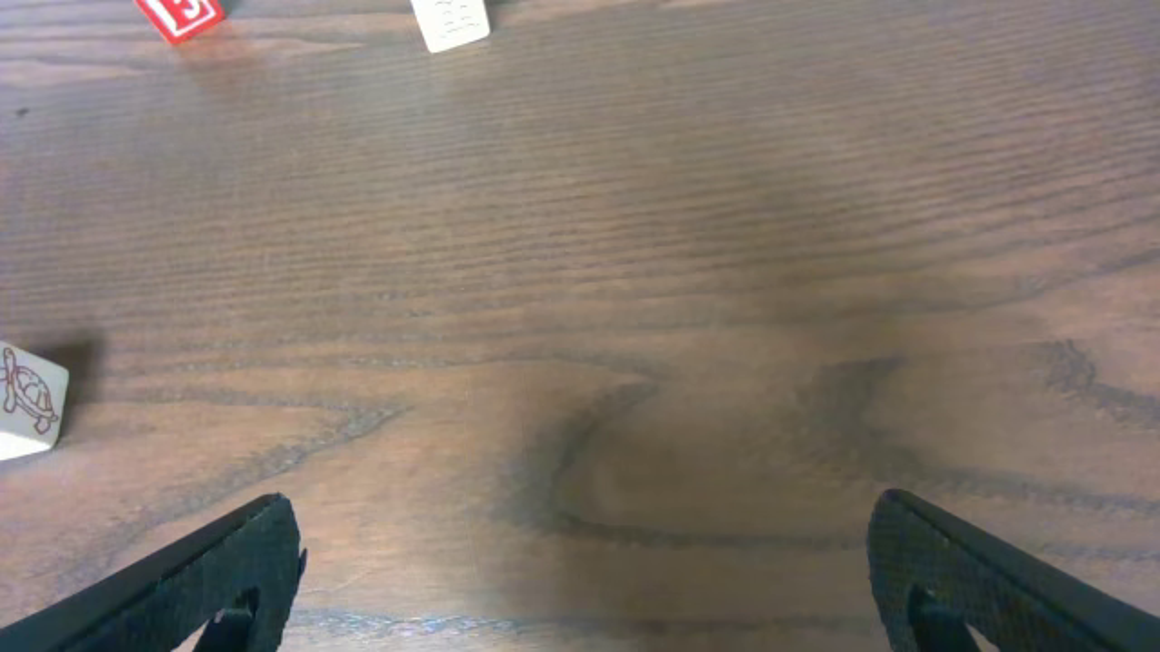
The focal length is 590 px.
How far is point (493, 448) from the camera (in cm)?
18.5
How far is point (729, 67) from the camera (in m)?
0.249
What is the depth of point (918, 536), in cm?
8.1
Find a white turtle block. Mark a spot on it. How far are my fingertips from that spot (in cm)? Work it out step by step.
Where the fingertips would meet: at (573, 539), depth: about 9.5 cm
White turtle block: at (28, 399), depth: about 18.9 cm
Forward = object depth - fingertip depth = 18.9 - 9.5 = 9.4 cm
Right of the fingertips: about -17.8 cm
Down from the fingertips: about -1.0 cm
Straight-line distance = sqrt(forward^2 + right^2 + down^2) = sqrt(9.4^2 + (-17.8)^2 + (-1.0)^2) = 20.2 cm
